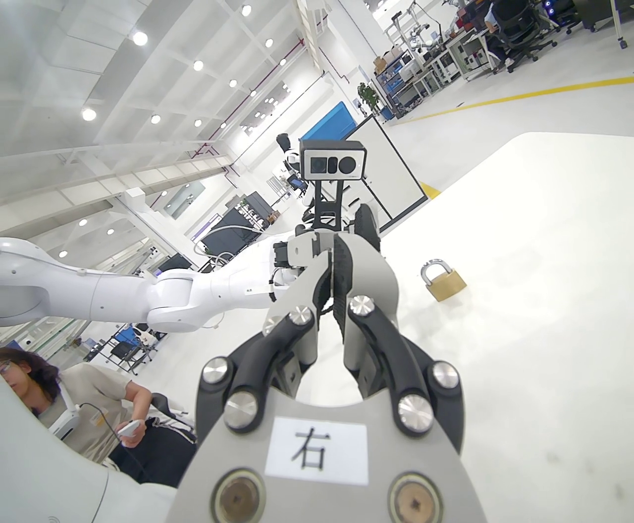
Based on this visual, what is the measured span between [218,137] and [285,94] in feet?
7.23

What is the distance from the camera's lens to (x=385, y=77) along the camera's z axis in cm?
560.9

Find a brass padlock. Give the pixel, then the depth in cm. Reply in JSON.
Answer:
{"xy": [444, 284], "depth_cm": 31.9}

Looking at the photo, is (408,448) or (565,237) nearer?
(408,448)

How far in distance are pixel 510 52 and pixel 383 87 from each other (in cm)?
295.3

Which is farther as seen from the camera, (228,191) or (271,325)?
(228,191)

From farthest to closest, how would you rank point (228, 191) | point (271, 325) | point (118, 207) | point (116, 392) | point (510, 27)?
point (228, 191) → point (118, 207) → point (510, 27) → point (116, 392) → point (271, 325)

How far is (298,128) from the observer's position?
626.1cm

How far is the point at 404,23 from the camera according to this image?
17.200 ft

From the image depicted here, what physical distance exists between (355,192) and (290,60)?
18.967 feet

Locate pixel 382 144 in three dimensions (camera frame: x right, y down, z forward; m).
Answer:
(0.530, -0.876, 2.059)

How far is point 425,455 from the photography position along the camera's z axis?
0.06m

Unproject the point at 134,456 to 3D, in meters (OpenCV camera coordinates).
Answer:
(-0.698, 0.792, 0.753)

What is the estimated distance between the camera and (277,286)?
0.36 metres

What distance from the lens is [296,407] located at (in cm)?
6.8

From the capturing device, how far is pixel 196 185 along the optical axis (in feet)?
20.88

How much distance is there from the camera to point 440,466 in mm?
54

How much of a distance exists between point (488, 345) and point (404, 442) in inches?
9.64
